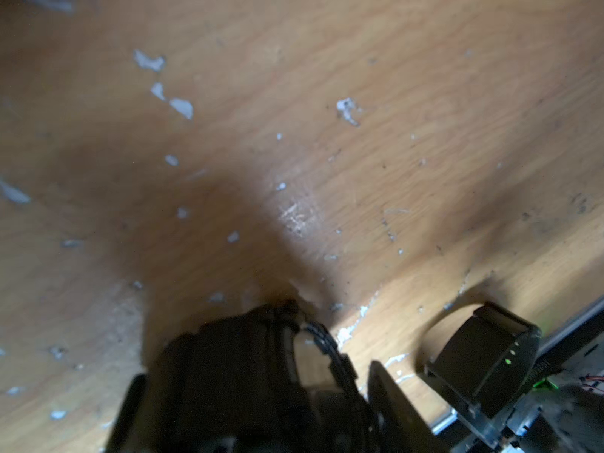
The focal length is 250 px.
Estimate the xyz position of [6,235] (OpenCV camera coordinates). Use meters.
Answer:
(-0.070, 0.002, 0.059)

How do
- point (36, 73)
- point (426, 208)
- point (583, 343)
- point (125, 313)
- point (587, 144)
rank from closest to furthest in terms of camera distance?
1. point (36, 73)
2. point (125, 313)
3. point (426, 208)
4. point (587, 144)
5. point (583, 343)

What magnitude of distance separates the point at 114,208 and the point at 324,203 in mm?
60

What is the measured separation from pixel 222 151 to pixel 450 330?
145 mm

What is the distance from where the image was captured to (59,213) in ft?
0.200

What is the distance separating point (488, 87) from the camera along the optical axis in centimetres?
9.1

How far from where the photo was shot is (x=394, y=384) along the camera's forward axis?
0.084 meters

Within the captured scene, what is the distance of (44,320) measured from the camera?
2.69 inches

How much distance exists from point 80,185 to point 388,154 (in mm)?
88

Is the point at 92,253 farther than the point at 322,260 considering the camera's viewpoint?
No

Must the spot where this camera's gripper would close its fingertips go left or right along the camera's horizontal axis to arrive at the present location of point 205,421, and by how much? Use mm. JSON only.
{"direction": "left", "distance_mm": 19}

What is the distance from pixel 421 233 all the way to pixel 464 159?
31 millimetres

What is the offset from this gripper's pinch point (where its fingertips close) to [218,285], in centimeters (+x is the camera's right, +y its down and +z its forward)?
(-2.6, -3.3, -1.2)

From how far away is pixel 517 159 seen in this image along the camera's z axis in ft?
0.359

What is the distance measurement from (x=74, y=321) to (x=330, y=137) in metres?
0.090

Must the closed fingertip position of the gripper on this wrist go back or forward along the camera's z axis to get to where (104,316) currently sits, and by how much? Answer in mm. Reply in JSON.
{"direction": "back", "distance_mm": 21}

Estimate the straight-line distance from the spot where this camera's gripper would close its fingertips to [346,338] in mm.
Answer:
30

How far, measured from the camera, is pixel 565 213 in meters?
0.138

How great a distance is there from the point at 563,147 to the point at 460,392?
0.378 ft

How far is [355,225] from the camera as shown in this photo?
93 millimetres

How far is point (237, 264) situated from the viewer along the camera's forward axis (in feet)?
0.270

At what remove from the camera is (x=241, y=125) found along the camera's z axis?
0.068 meters

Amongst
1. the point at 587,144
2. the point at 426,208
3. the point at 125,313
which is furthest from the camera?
the point at 587,144

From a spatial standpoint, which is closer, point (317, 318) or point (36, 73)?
point (36, 73)

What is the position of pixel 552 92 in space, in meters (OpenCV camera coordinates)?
(0.098, -0.050, 0.102)

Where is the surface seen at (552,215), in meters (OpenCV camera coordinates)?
(0.129, -0.005, 0.134)

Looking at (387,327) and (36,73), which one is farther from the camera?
(387,327)
